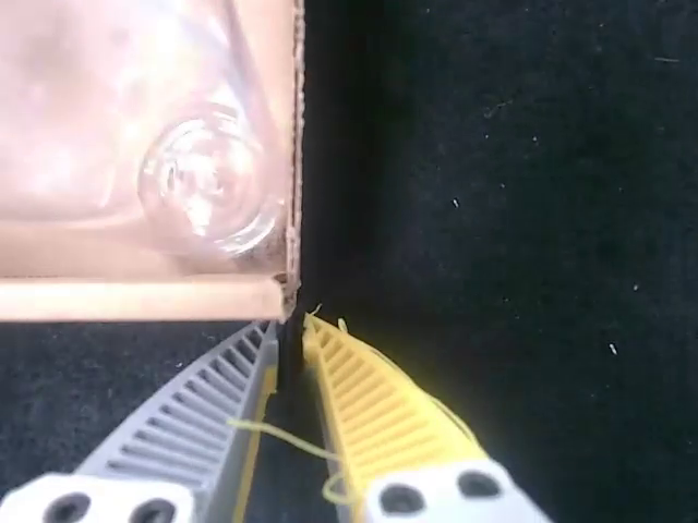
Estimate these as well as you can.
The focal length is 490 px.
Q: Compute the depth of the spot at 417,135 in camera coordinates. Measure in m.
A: 0.14 m
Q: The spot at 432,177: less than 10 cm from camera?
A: no
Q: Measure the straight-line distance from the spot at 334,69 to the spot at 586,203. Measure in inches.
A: 3 in
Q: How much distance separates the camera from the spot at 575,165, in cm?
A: 14 cm
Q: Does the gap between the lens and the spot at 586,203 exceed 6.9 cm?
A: yes
